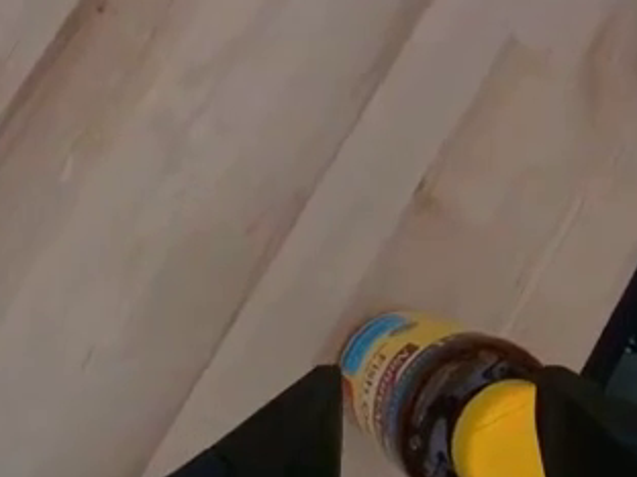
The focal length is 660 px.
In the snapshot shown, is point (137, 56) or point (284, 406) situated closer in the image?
point (284, 406)

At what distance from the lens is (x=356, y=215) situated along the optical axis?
353 mm

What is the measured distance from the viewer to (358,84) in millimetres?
352

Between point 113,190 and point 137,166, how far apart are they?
0.053 ft

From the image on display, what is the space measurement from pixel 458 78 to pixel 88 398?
0.253 meters

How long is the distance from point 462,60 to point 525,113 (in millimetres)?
48

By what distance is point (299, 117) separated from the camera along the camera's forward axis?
34.6 cm

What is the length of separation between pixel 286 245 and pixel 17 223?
124 mm

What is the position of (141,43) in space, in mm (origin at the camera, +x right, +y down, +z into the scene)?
(-82, -91, 328)

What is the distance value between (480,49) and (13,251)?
0.260 metres

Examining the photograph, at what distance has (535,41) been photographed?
376mm

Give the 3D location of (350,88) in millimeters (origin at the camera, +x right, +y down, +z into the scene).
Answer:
(17, -78, 351)

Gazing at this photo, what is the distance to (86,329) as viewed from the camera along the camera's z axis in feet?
1.063

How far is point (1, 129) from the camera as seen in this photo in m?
0.315

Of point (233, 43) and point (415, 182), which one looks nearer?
point (233, 43)

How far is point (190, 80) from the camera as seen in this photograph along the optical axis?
13.12 inches

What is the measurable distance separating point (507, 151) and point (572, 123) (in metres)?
0.047

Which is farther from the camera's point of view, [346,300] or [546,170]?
[546,170]

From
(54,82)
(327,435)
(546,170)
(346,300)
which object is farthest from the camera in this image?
(546,170)

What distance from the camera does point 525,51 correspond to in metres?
0.374

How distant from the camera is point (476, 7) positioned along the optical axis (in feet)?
1.205

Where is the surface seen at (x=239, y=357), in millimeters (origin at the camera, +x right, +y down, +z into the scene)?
(-39, 61, 341)

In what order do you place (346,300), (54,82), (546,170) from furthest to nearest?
(546,170)
(346,300)
(54,82)
